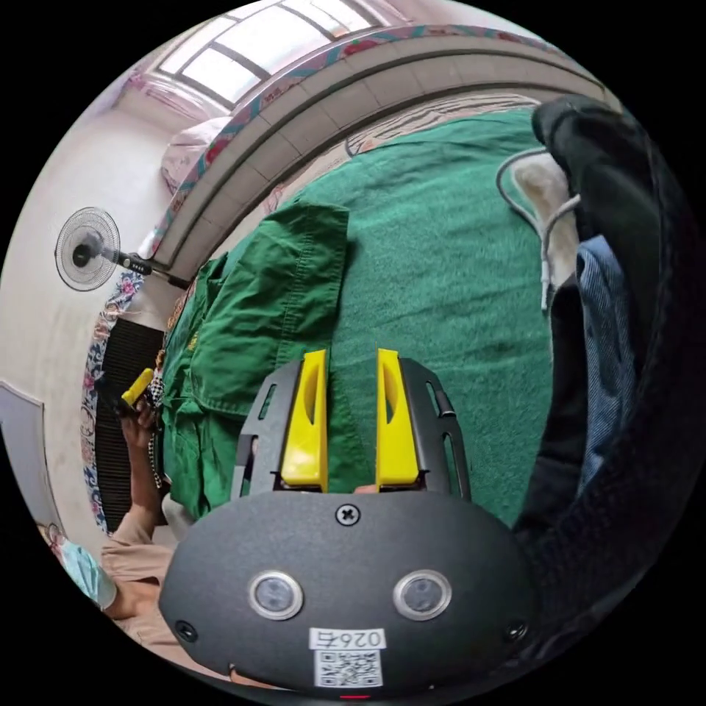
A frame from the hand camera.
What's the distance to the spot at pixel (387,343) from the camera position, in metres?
0.22 m.
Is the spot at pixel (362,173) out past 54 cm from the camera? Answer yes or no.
no
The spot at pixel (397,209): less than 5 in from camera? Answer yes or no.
no
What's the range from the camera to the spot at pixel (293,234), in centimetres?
Approximately 27 cm.
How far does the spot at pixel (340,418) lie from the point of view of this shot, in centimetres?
It's roughly 22 cm from the lens.
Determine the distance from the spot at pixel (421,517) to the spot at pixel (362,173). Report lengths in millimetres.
Approximately 490 mm.
